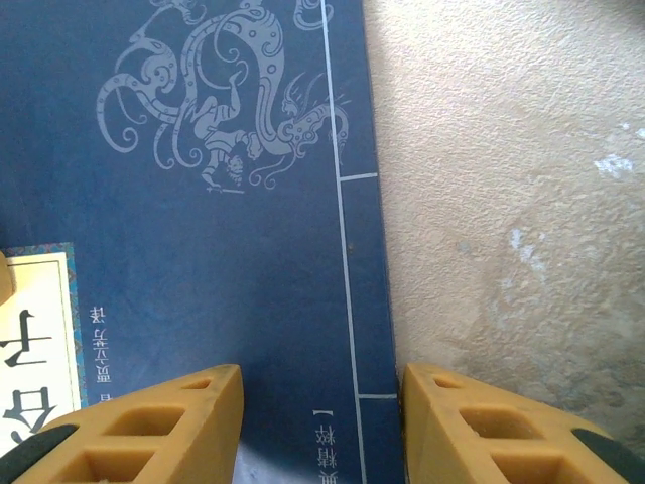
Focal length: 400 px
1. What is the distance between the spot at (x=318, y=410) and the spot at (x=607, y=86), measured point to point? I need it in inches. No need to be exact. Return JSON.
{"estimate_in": 4}
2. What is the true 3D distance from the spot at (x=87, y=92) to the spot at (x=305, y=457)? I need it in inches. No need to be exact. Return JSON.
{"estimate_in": 4}
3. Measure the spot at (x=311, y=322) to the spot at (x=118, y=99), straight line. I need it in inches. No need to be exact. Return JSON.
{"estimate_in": 3}
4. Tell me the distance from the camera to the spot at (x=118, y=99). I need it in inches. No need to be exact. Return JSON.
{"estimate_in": 4}
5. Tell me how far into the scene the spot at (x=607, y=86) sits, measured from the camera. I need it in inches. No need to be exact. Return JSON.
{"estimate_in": 3}
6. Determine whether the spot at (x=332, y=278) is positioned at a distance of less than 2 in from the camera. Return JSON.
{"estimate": false}
